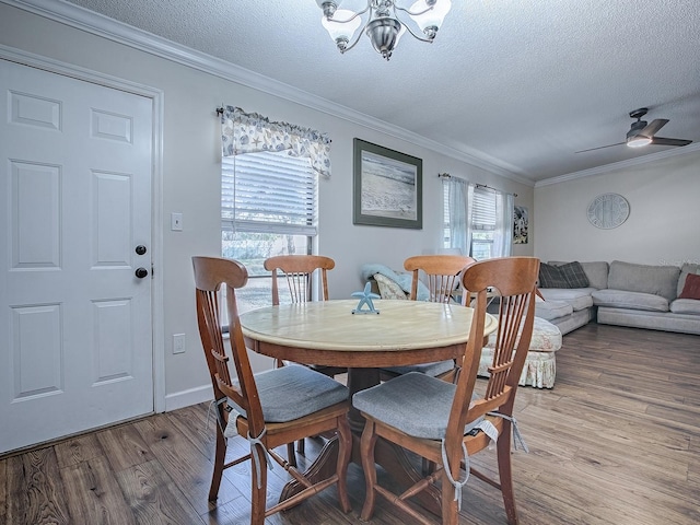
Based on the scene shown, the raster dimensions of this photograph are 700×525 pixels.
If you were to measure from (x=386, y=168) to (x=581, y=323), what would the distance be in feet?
11.5

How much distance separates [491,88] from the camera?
288 centimetres

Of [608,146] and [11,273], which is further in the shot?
[608,146]

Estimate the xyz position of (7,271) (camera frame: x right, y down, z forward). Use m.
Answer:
(-1.75, 0.05, 1.80)

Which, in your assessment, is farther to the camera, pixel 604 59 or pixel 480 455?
pixel 604 59

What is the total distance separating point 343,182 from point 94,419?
2.52 m

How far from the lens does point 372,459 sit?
1305mm

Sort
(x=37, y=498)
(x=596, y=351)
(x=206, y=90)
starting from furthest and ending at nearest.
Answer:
(x=596, y=351) > (x=206, y=90) > (x=37, y=498)

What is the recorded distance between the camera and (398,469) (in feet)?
4.76

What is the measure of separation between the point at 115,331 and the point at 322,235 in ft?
5.47

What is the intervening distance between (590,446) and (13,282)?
3.12 meters

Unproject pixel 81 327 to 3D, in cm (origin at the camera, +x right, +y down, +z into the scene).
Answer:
(-152, 37, 200)

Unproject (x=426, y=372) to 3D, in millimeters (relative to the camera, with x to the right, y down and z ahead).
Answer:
(374, 541, 1737)

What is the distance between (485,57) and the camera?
243cm

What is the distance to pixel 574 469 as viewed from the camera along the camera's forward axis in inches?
65.4

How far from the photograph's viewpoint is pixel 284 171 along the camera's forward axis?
2885 mm

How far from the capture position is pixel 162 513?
54.3 inches

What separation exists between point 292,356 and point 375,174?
2.77 meters

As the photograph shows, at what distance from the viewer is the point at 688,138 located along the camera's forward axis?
14.6 feet

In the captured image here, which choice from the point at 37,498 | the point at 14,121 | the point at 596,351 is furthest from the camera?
the point at 596,351

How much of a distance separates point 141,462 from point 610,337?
4.94 m

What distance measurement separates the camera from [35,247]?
1873 mm
